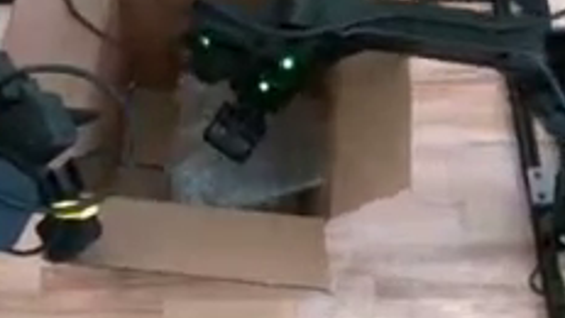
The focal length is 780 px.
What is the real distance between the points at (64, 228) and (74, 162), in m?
0.058
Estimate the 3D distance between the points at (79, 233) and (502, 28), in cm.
40.4
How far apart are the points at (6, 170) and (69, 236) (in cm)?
11.3
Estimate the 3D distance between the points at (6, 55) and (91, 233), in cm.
17.0
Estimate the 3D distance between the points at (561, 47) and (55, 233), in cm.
50.0
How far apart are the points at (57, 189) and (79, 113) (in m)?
0.086
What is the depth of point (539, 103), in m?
0.699
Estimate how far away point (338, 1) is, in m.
0.706
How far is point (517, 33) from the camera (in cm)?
67.8
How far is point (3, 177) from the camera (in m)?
0.534
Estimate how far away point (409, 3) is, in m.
0.705
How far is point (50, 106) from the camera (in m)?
0.601
